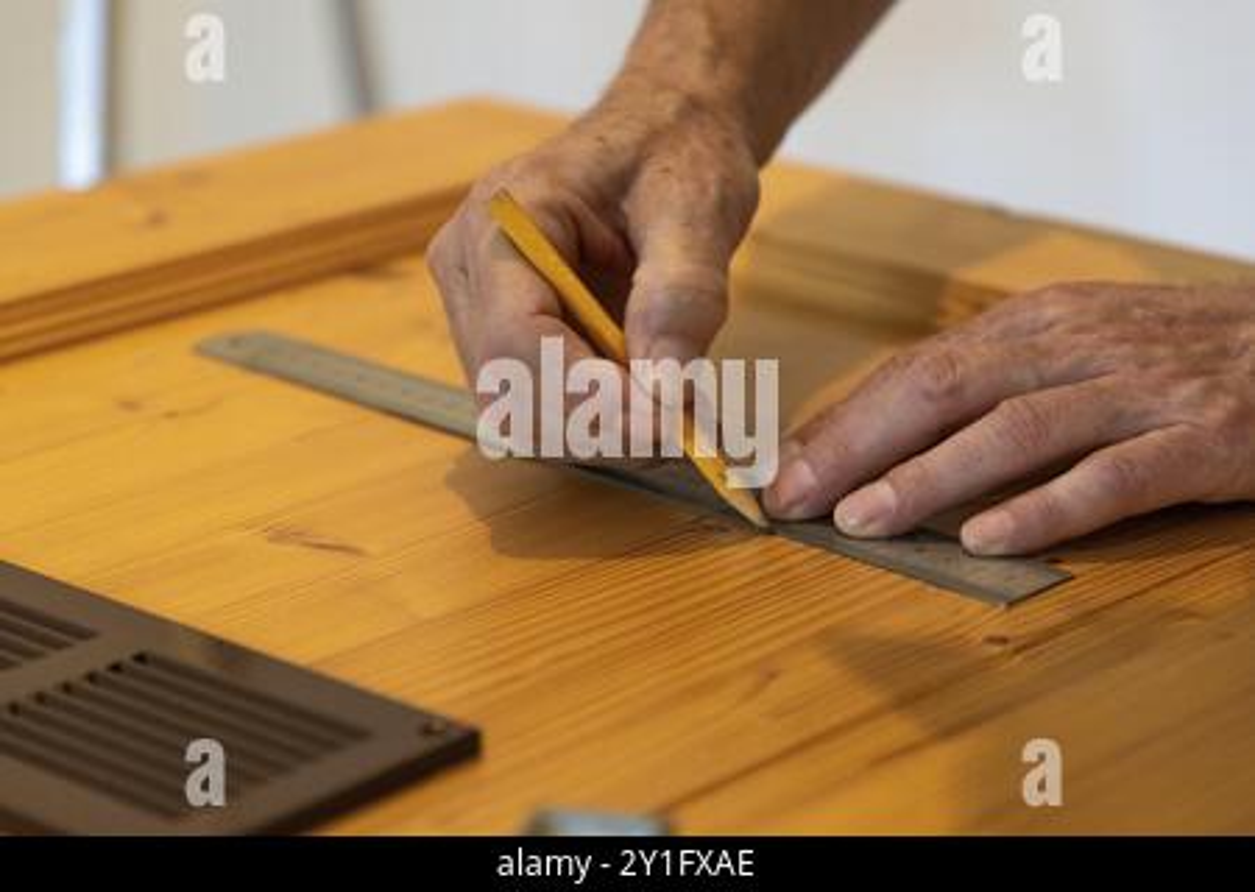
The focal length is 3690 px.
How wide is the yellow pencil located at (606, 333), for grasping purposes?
0.8 cm
